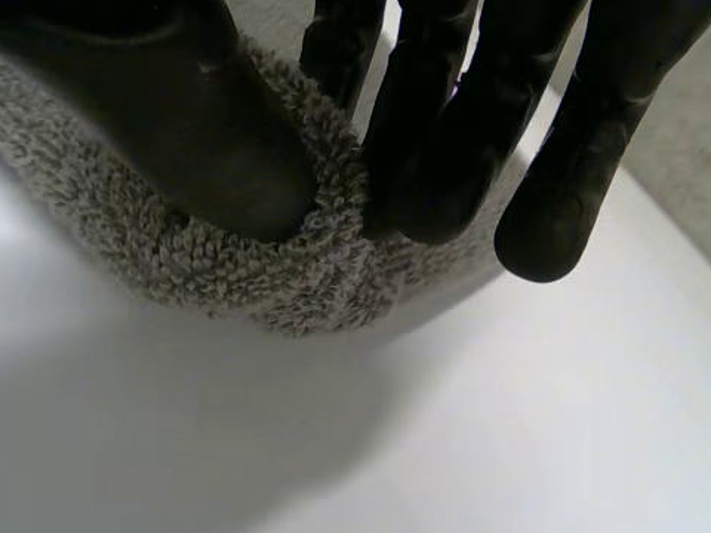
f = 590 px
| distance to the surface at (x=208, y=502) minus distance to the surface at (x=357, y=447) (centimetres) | -3.2 |
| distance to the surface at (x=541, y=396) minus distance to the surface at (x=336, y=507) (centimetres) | 8.2 |
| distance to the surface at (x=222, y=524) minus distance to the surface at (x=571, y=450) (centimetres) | -8.9 |
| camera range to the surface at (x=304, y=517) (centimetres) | 14.0 |
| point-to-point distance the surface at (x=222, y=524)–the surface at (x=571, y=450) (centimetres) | 14.3 |
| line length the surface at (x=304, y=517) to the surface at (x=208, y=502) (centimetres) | 2.4 |
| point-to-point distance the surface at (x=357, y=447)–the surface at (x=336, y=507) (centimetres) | 1.9 |
